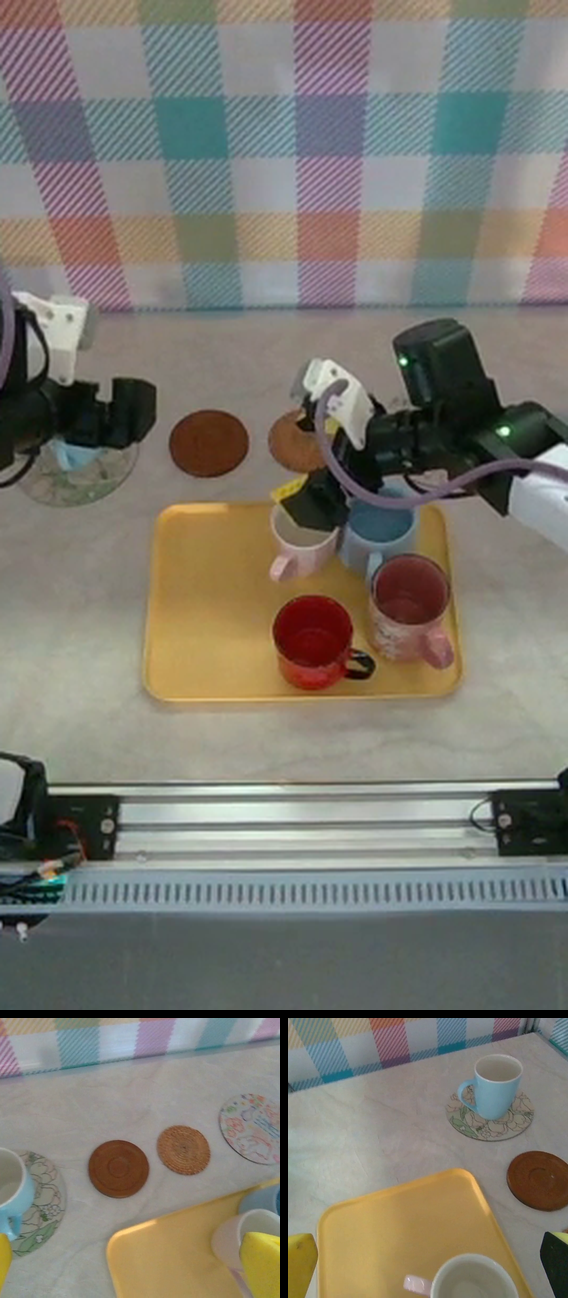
Question: Tell me how far into the scene the floral coaster @ (48,1204) sits, measured from the camera. Tell me briefly.
Answer: Close to 36.5 centimetres.

Question: Guess how far the table @ (115,1099) is from the lens. Tell me briefly.
Answer: Roughly 48.2 centimetres.

Question: In this picture, how far from the camera is the spot at (72,1243)? Answer in a sentence.
Answer: Its depth is about 35.0 centimetres.

Question: From this vantage point, how far off is the spot at (155,1047)? Tell me briefly.
Answer: Approximately 55.8 centimetres.

Question: Roughly how far is the table @ (115,1099) from the spot at (198,1138) in the actual scene? Tell me briefly.
Answer: Estimated: 18.9 centimetres.

